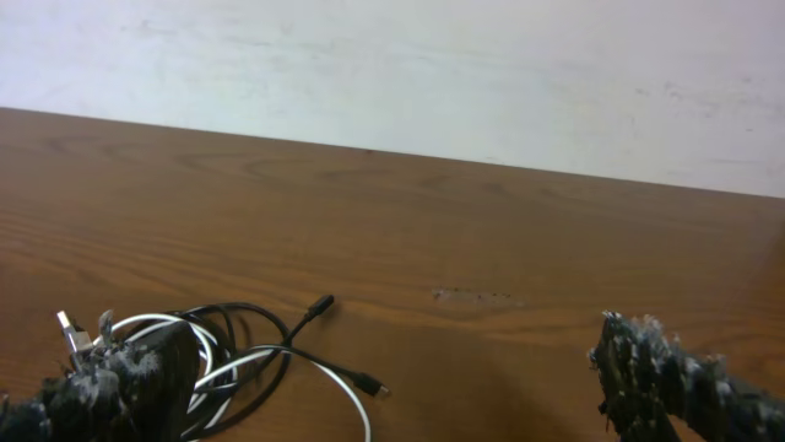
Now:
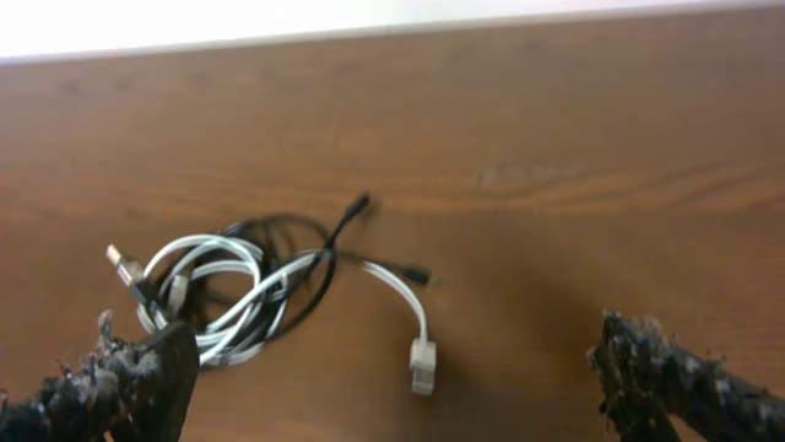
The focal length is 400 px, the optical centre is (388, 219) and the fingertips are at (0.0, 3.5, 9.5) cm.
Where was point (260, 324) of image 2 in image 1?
[200, 418]
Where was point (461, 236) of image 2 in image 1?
[413, 350]
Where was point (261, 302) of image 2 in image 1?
[206, 394]
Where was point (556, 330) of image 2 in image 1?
out of view
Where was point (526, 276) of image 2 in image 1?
[469, 399]
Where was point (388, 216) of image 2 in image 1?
[347, 320]
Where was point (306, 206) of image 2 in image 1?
[268, 300]
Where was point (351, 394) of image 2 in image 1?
out of view
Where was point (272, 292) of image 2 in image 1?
[220, 385]
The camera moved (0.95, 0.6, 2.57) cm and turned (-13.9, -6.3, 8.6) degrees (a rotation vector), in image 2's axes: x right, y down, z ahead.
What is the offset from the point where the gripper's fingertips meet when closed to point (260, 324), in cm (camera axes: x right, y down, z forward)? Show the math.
Same point in image 1: (200, 418)
Lens distortion: small
With the camera's turn undone = (200, 418) rotated by (13.9, 6.3, -8.6) degrees = (286, 322)
Shift in x = 286 - 260 = 26 px
Pixels from centre = 286 - 388 = -102 px
Depth = (focal length · move right - pixels from centre · move ahead) / shift = (400 · 0.95 - (-102) · 2.57) / 26 = (380 - (-262.14)) / 26 = 642.14 / 26 = 24.7 cm
Right of the camera ≈ -8.0 cm
Down from the camera ≈ 6.6 cm
Offset = (right, down, depth) - fingertips = (-8.0, 6.6, 24.7) - (0.0, 3.5, 9.5) = (-8.0, 3.1, 15.2) cm
Between the fingers? no
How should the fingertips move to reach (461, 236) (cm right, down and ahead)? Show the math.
Same point in image 1: (413, 350)
Lens distortion: small
With the camera's turn undone = (413, 350) rotated by (13.9, 6.3, -8.6) degrees = (467, 242)
Shift in x = 467 - 461 = 6 px, too small to triangulate
Depth by eye ≈ 28.5 cm
Right of the camera = (x - centre x) · depth / focal length = (461 - 388) · 28.5 / 400 = 5.2 cm
Down from the camera = (y - centre y) · depth / focal length = (236 - 219) · 28.5 / 400 = 1.2 cm
Offset = (right, down, depth) - fingertips = (5.2, 1.2, 28.5) - (0.0, 3.5, 9.5) = (5.2, -2.3, 19.0) cm
Between the fingers? no
